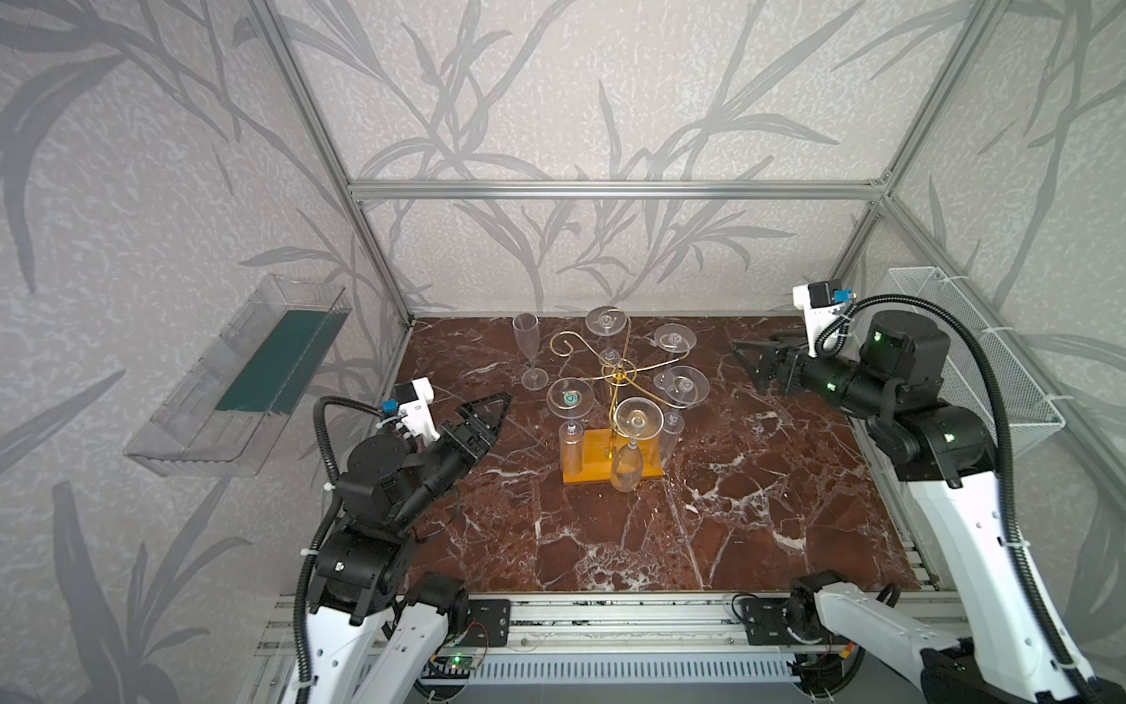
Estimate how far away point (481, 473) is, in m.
0.936
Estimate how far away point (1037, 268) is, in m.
0.666
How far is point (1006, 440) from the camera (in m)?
0.408
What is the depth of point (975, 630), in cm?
40.0
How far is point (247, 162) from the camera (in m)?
0.715
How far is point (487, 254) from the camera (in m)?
1.126
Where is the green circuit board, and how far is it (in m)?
(456, 661), 0.715 m
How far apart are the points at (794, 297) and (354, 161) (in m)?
0.920
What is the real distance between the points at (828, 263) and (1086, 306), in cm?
57.7
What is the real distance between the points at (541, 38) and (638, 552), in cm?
96.2
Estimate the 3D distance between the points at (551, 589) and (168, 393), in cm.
65.8
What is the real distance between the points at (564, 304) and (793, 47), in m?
0.768
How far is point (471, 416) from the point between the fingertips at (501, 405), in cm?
9.3
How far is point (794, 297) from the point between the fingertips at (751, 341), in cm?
10.5
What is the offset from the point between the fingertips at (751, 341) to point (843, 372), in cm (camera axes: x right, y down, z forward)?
6.4, 4.0, -12.4
